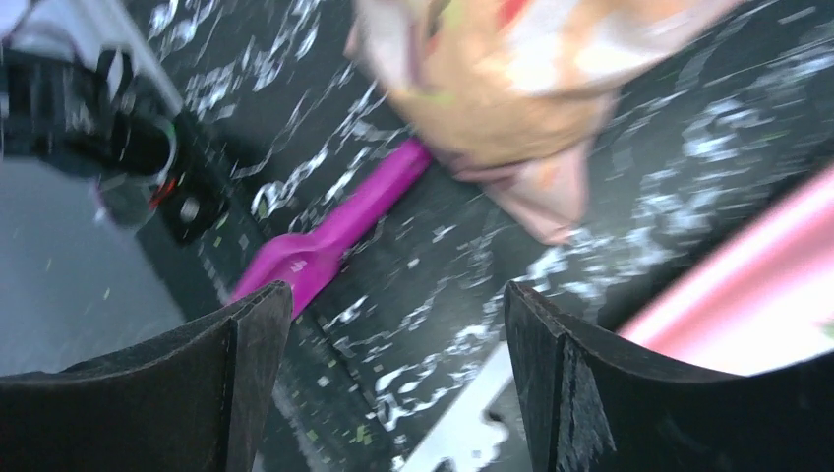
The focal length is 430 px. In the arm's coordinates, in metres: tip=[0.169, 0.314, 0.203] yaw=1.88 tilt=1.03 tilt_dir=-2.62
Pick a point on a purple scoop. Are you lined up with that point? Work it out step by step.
Purple scoop: at (299, 258)
Where the gripper would land if it went straight down: (487, 290)
Gap right in the image ≈ -0.135 m
Gap up in the image ≈ 0.026 m
Image right, in the arm's axes = (cos(yaw), sin(yaw)) = (cos(1.88), sin(1.88)) = (-0.304, 0.953)
Image up, in the arm's axes = (-sin(yaw), cos(yaw)) = (-0.953, -0.304)
Move = gap right × image right + gap up × image up = -0.135 × (-0.304, 0.953) + 0.026 × (-0.953, -0.304) = (0.016, -0.137) m
Goal = tip + move = (0.169, 0.314) + (0.016, -0.137) = (0.185, 0.177) m
Distance to move = √(0.016² + (-0.137)²) = 0.138 m
Lined up (within 0.02 m)? 0.138 ≥ 0.02, so no
